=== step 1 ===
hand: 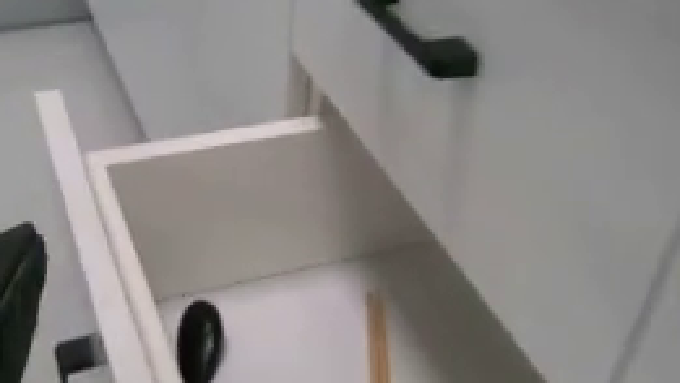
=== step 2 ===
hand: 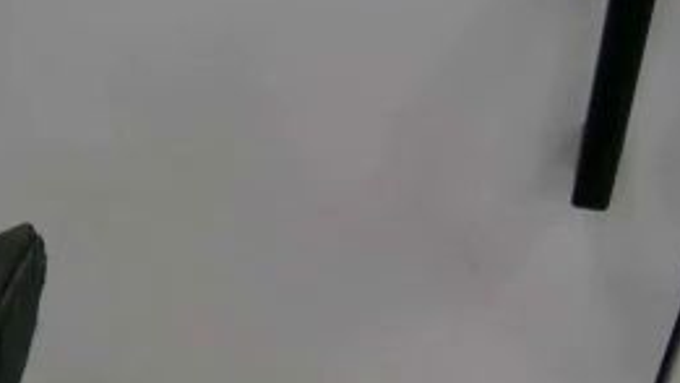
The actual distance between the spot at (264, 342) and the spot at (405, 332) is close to 7 cm.
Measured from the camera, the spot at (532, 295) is 31 cm away.
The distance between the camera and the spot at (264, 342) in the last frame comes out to 37 cm.
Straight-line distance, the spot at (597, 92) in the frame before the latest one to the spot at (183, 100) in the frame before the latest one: 84 cm.
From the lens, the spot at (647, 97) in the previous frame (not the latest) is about 31 cm away.
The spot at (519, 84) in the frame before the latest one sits 39 cm from the camera.
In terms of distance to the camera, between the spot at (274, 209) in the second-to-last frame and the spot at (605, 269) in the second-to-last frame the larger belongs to the spot at (274, 209) in the second-to-last frame.
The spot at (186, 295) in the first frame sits 68 cm from the camera.
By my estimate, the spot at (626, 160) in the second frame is 27 cm from the camera.
